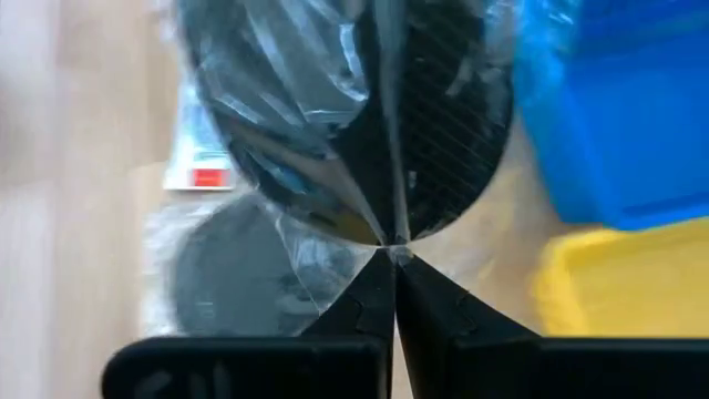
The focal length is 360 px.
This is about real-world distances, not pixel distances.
Question: How much is the distance from the point at column 343, row 205 to the point at column 256, row 71? Tell me briefly.
Answer: Approximately 0.040 meters.

Question: When you look at this photo, can you tell me which of the two, the point at column 343, row 205 or the point at column 240, row 222, is positioned farther away from the camera that took it? Tell me briefly.
Answer: I'd go with the point at column 240, row 222.

Question: Could you estimate how far the point at column 660, row 276 is from the camera? Tell me briefly.
Answer: Roughly 0.175 meters.

Question: Say whether the point at column 256, row 71 sits closer to the lens than the point at column 80, row 247 does.
Answer: Yes.

Question: Distance of the point at column 440, row 366 from the lens? Tell me briefly.
Answer: I'd say 0.063 meters.

Question: Calculate the distance from the point at column 96, row 351 to the point at column 440, row 366. Tell me briefly.
Answer: Straight line: 0.200 meters.

